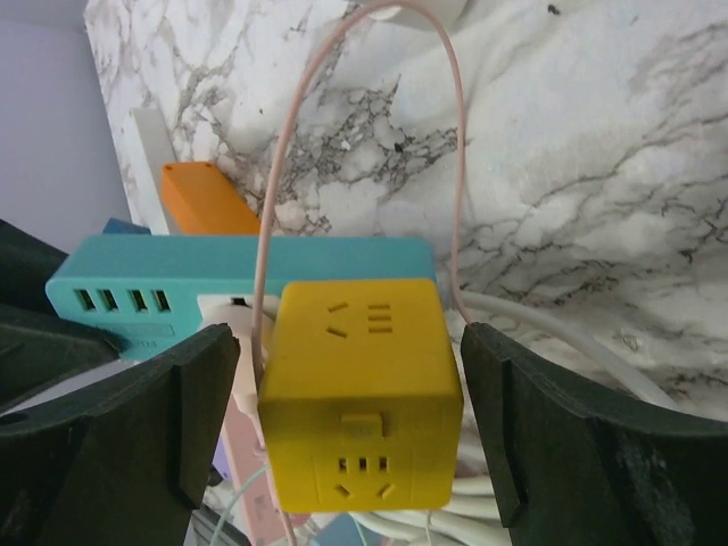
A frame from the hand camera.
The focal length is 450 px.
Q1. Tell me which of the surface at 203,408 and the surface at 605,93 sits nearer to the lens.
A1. surface at 203,408

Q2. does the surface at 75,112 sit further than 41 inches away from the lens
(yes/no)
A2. no

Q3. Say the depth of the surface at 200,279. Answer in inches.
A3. 7

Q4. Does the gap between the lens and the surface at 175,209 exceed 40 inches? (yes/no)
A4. no

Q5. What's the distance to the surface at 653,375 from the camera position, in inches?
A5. 7

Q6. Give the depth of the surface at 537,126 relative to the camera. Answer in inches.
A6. 8

